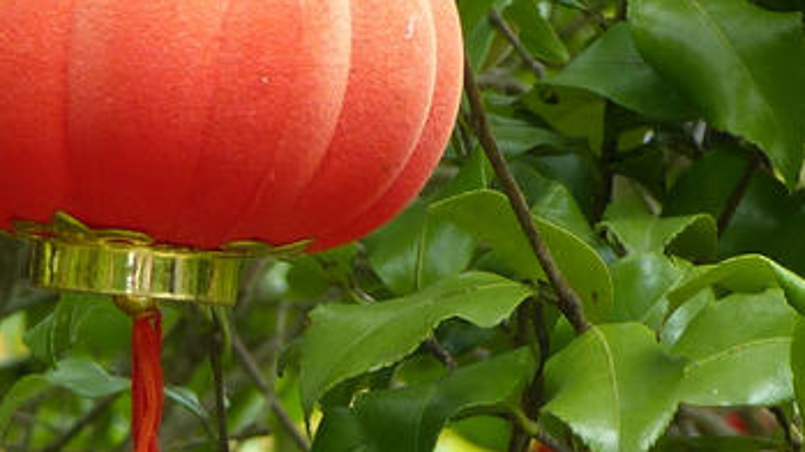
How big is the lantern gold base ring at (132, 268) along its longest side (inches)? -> 1.8 inches
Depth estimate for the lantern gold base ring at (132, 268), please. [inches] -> 38.8 inches
